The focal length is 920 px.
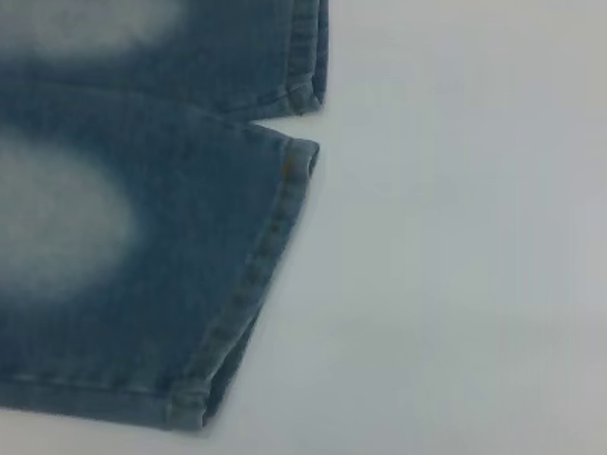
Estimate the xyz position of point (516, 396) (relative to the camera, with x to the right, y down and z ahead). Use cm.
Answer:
(10.3, 8.2, 44.7)

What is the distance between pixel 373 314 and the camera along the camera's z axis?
1.552 feet

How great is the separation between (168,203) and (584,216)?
23.0 cm

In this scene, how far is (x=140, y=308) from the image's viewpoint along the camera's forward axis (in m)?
0.470

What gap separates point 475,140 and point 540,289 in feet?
0.351

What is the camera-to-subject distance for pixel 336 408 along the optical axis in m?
0.440

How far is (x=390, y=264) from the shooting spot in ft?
1.617

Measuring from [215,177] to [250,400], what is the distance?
0.141 metres

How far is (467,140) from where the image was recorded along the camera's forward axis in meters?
0.548

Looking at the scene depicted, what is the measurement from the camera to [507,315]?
475 mm

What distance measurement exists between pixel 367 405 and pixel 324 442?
2.8cm

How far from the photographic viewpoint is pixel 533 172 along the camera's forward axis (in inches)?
21.07

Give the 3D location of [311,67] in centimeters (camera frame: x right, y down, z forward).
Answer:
(0.5, -9.9, 58.2)

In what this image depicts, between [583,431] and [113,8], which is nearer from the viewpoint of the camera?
[583,431]

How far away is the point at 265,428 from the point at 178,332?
0.068 m

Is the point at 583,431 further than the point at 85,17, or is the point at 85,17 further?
the point at 85,17

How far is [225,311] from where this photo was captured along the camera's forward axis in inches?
18.53

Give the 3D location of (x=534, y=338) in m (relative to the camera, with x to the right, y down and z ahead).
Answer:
(0.116, 0.056, 0.467)

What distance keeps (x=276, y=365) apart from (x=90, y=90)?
0.692ft

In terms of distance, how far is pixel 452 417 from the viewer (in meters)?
0.439
